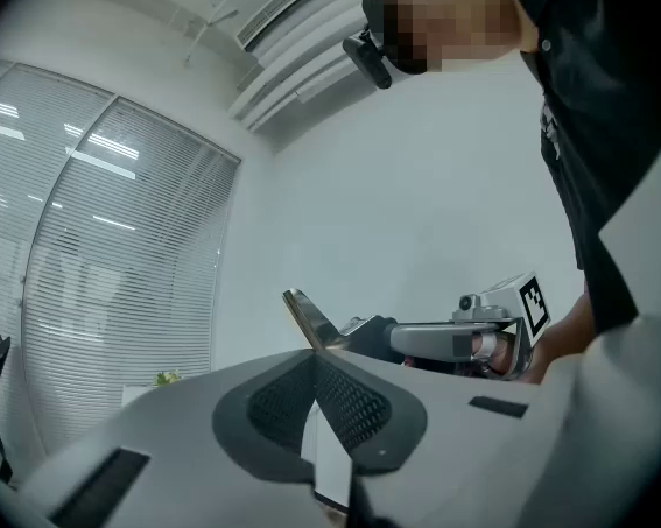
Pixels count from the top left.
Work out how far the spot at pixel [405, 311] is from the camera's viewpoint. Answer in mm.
It's 663 mm away.

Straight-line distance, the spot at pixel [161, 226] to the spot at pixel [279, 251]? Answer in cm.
Approximately 72.5 cm.

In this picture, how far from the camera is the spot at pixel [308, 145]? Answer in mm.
Roughly 1194 mm.

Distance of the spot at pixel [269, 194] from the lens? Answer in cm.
131.0 cm or so.

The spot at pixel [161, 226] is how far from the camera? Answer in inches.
It's roughly 28.8 in from the lens.

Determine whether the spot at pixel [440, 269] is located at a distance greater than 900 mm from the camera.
No.

